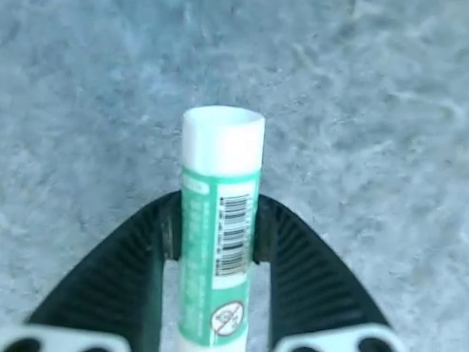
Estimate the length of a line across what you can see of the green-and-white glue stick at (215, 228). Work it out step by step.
True size ≈ 1.9 cm
Edge pixels: (183, 228), (252, 229)
Apparent size = √((252 − 183)² + (229 − 228)²) = 69 px
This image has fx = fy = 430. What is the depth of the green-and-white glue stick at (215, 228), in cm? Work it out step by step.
Depth = focal length × true size / apparent size = 430 × 1.9 / 69 = 11.8 cm
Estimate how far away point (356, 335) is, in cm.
7.6
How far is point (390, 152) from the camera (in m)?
0.17
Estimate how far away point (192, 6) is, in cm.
14.8
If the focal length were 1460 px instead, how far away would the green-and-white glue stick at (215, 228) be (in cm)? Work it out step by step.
Depth = focal length × true size / apparent size = 1460 × 1.9 / 69 = 40.2 cm
